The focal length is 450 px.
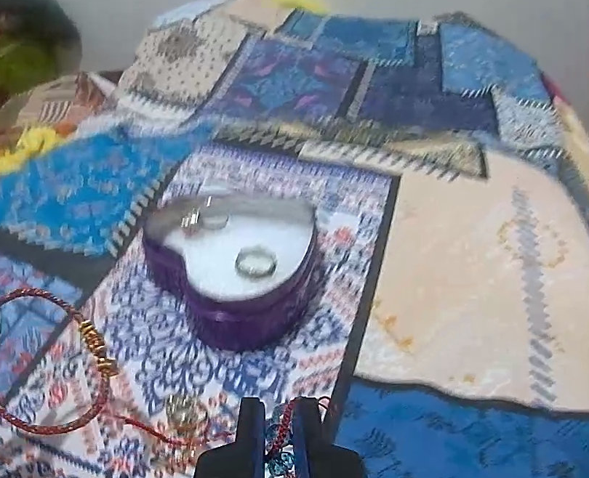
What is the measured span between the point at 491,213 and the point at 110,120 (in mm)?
523

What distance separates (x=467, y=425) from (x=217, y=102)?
550mm

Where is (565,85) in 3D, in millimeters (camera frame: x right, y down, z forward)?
(977, -590, 1353)

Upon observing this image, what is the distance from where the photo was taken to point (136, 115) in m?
0.59

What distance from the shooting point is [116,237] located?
307 mm

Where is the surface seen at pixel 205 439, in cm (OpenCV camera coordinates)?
(-3.8, 8.4, 17.4)

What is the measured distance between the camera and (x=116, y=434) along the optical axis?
6.95 inches

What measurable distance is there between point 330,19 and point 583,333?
823mm

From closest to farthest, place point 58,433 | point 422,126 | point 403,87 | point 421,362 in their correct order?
point 58,433, point 421,362, point 422,126, point 403,87

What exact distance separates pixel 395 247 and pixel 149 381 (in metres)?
0.17

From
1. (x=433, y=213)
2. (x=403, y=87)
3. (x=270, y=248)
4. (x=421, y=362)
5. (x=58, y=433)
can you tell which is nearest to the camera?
(x=58, y=433)

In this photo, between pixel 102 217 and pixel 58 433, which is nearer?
pixel 58 433

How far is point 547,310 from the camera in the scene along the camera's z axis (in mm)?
243

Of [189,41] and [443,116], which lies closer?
[443,116]

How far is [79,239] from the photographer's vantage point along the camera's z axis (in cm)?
31.2

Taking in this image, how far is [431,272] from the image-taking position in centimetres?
27.3

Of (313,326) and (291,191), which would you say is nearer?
(313,326)

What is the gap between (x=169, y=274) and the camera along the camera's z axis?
0.24 meters

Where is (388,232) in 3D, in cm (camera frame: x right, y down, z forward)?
(6.4, -0.5, 30.2)

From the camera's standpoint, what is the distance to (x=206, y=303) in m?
0.20

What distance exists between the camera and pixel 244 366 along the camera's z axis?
0.21 meters

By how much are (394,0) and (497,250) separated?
1.35m

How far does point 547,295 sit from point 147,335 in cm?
24.4
